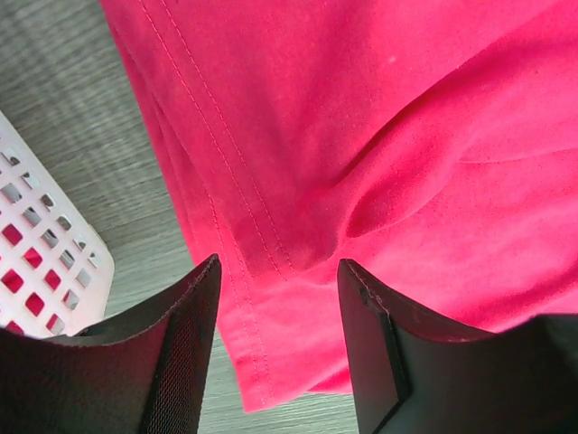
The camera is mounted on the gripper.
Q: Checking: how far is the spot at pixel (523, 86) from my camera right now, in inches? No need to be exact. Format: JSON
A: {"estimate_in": 4}
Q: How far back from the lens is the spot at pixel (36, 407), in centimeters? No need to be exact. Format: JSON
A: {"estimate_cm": 4}
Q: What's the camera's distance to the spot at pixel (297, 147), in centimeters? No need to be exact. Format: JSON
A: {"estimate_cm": 14}
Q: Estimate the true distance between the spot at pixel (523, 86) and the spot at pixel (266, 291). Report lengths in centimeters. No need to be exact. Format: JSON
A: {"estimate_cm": 14}
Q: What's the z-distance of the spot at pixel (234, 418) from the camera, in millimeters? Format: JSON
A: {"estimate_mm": 259}
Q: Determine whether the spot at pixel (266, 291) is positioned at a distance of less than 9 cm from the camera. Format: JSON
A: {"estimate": false}
